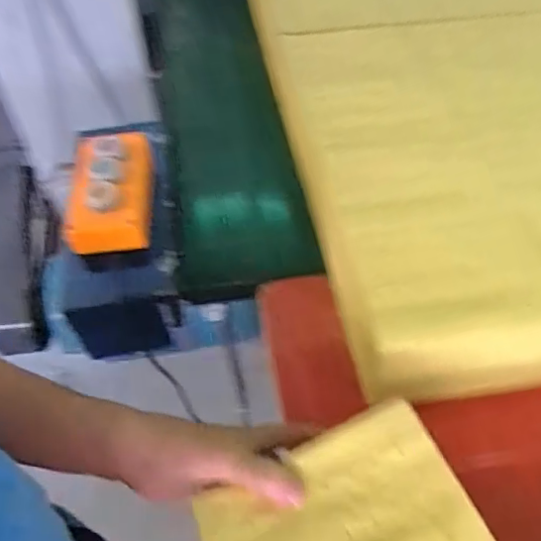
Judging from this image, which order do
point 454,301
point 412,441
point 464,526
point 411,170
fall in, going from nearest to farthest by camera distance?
point 464,526, point 412,441, point 454,301, point 411,170

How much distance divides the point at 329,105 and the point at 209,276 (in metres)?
0.23

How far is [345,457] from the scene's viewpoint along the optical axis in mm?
366

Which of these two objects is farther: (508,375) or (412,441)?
(508,375)

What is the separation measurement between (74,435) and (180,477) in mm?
76

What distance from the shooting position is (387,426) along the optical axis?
0.37 metres

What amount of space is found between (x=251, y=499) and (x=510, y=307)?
25.7cm

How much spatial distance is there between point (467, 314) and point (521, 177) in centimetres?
17.8

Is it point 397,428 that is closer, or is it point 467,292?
point 397,428

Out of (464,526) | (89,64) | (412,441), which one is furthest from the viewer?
(89,64)

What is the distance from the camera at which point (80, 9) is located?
974mm

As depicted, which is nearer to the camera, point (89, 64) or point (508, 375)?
point (508, 375)

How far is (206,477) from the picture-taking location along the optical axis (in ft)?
1.21

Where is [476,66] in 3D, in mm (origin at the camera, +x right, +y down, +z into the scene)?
(230, -227, 617)

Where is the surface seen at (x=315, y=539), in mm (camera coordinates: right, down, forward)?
(28, 167, 342)

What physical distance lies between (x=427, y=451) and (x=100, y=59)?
0.97m

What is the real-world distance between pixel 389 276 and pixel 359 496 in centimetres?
18.3

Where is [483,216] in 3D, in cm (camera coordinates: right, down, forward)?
(19.7, -5.0, 51.2)

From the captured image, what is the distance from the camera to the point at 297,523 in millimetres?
350

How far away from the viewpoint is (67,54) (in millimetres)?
1063

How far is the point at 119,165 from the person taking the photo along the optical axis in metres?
0.57

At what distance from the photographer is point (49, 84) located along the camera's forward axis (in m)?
1.12

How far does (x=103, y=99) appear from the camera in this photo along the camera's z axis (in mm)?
1119
